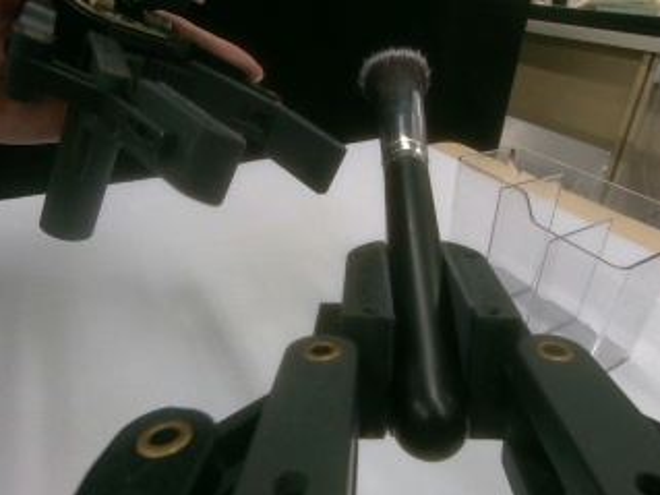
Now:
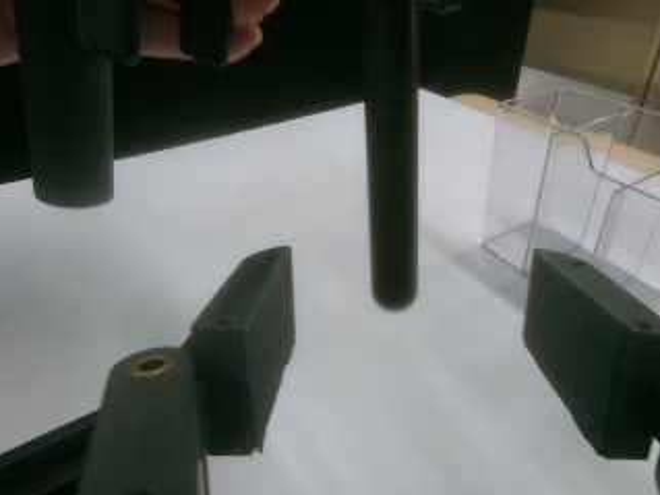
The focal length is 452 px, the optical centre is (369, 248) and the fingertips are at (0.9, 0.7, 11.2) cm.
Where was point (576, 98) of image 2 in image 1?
[528, 157]
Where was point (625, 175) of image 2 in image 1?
[565, 226]
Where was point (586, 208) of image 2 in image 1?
[532, 253]
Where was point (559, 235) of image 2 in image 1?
[511, 275]
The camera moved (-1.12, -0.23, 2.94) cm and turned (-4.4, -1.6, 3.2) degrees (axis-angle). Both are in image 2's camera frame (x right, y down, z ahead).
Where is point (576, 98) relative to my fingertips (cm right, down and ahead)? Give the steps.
In image 1: (528, 157)
Lens distortion: small
Corrected for the turn = (528, 157) rotated by (4.4, 1.6, -3.2) degrees = (539, 110)
Disparity in x = 539 - 576 = -37 px
Pixels from centre = 539 - 369 = 170 px
Depth = (focal length * move right - pixels from centre * move ahead) / disparity = (452 * (-1.12) - 170 * 2.94) / (-37) = (-506.24 - 499.8) / (-37) = -1006.04 / (-37) = 27.2 cm
Right of the camera ~ 12.6 cm
Down from the camera ~ -9.2 cm
From the fingertips = (right, down, depth) - fingertips = (12.6, -9.2, 27.2) - (0.9, 0.7, 11.2) = (11.7, -9.9, 16.0) cm
Would closing now pinch that exact spot? no
